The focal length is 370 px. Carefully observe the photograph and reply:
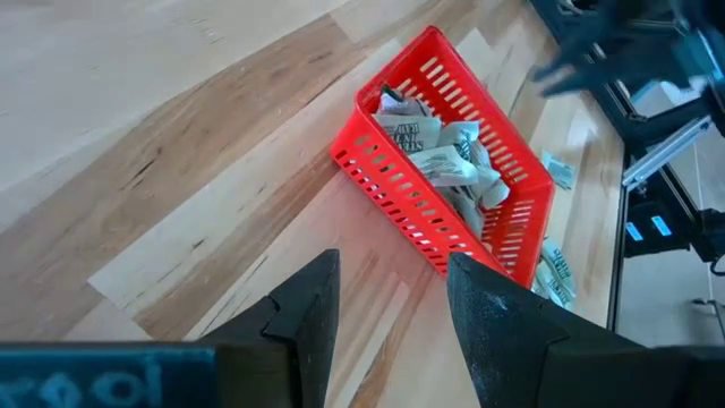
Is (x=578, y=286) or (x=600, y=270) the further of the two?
(x=600, y=270)

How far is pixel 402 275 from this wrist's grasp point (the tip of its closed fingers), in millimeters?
133

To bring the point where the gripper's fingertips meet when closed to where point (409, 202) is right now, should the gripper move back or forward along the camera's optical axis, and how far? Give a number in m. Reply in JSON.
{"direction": "forward", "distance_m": 0.103}

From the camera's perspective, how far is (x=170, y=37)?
194 millimetres

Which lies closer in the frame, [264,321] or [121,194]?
[264,321]

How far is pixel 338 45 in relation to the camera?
27.0 centimetres

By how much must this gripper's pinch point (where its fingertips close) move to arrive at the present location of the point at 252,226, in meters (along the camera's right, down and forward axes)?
(-0.069, -0.009, 0.081)

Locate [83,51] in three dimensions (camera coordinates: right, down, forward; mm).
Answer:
(-130, -72, 167)

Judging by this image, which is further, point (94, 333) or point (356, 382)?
point (356, 382)

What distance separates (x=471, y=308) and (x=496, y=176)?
7.59 inches

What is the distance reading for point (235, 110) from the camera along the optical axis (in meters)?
0.204

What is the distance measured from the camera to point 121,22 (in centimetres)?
18.2

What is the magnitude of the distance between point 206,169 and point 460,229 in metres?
0.138

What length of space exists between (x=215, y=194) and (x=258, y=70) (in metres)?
0.086

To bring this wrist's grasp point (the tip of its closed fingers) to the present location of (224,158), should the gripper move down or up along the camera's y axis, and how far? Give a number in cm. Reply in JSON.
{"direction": "up", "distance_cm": 4.5}

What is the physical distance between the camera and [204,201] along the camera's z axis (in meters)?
0.180

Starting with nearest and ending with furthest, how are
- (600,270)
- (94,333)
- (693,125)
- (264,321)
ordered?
(264,321) < (94,333) < (600,270) < (693,125)

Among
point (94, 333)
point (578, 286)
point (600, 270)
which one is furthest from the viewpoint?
point (600, 270)

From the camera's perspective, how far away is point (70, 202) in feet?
0.486

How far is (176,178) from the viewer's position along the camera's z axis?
0.575 feet

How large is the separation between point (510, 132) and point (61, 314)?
0.273 metres

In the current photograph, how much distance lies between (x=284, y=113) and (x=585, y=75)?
0.193 metres

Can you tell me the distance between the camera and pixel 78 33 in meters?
0.169

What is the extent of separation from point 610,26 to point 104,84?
27.7 cm

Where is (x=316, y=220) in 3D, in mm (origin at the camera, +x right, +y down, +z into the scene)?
(-28, 8, 214)

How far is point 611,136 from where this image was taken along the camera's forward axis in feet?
1.900

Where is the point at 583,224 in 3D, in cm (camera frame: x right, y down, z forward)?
(25.3, 2.0, 42.1)
